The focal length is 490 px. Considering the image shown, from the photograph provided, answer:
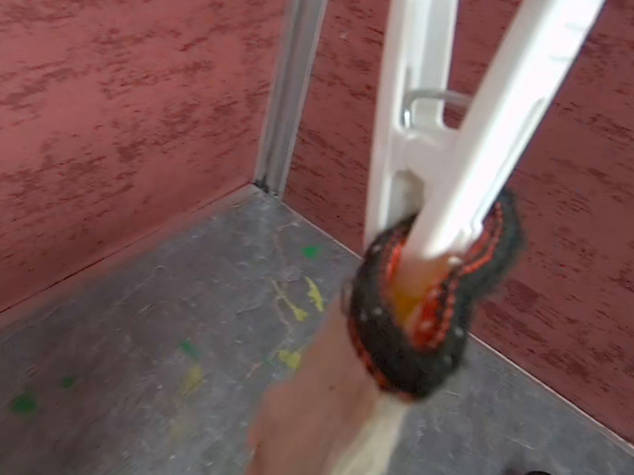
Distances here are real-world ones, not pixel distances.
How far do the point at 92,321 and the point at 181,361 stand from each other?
98mm

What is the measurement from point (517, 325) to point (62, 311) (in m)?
0.498

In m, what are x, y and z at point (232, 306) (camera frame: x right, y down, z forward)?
(-0.093, 0.069, 0.519)

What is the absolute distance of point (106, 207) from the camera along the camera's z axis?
494 millimetres

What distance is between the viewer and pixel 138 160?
1.641 ft

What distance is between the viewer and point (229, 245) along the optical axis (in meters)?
0.585

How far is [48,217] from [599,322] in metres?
0.552

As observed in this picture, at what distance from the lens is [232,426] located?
422 millimetres

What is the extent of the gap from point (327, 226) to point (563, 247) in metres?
0.281

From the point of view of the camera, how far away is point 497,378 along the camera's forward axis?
1.801 feet

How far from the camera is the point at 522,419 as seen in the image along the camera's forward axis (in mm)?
521

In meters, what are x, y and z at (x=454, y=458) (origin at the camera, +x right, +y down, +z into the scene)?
(0.111, 0.180, 0.468)

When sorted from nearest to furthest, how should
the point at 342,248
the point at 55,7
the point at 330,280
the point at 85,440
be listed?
the point at 55,7 → the point at 85,440 → the point at 330,280 → the point at 342,248

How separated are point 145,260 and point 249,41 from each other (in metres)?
0.263

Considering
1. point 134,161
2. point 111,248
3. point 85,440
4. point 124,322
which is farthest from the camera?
point 111,248

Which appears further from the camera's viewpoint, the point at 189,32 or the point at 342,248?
the point at 342,248

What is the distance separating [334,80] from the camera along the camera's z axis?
2.075 ft

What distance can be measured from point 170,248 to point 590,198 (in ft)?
1.362

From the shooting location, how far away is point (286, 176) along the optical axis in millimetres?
733

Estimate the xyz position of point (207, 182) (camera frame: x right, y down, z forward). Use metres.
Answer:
(-0.147, -0.067, 0.633)

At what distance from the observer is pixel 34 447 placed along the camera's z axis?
354 mm

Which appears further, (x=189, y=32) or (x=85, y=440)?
(x=189, y=32)

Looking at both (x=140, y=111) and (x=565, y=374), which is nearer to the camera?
(x=140, y=111)
